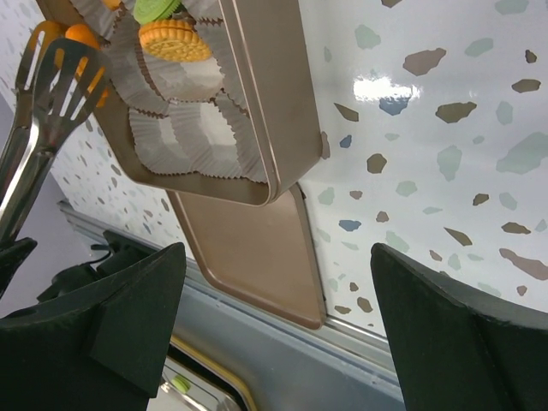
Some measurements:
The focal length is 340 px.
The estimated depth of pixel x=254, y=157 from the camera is 10 in.
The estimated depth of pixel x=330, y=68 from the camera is 8 in.
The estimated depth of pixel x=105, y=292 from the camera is 4 in.
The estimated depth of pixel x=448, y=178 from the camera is 8 in.
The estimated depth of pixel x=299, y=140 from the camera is 8 in.
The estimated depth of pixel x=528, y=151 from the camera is 7 in.
